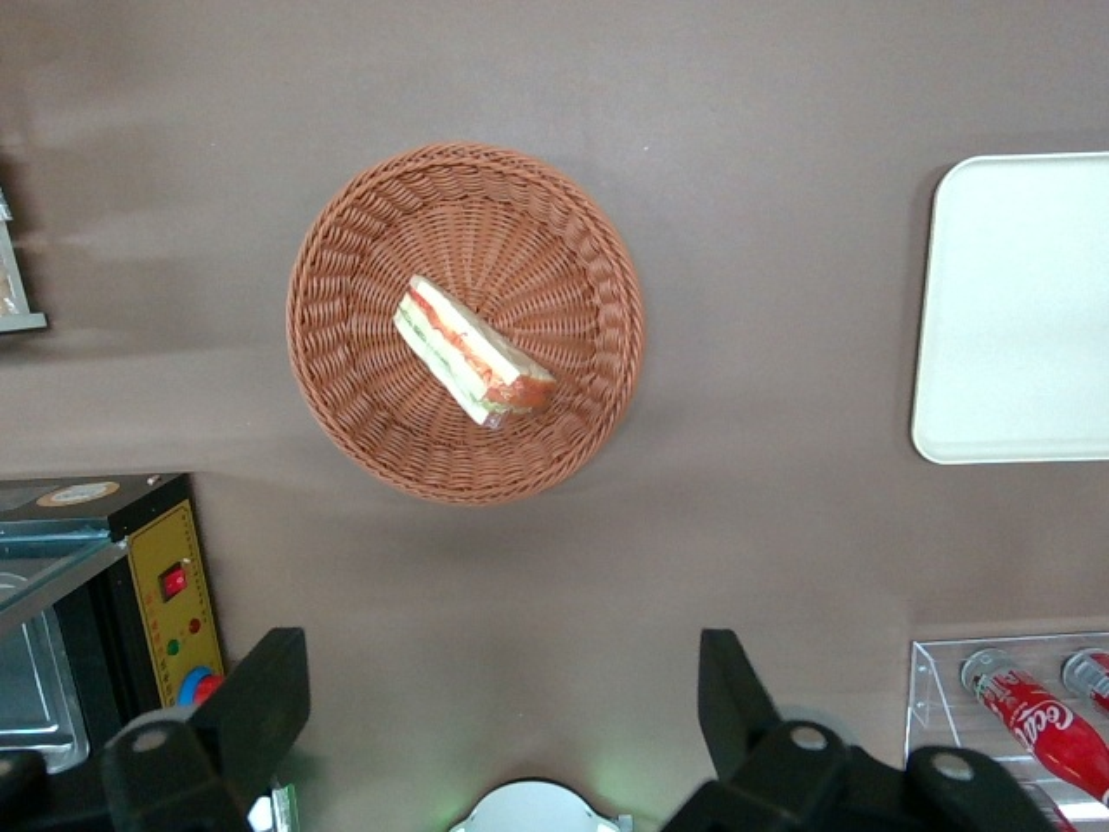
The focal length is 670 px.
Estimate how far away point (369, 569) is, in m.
0.660
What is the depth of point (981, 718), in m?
0.685
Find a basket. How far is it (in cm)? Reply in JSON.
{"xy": [347, 399], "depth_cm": 59.2}
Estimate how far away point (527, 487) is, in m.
0.579
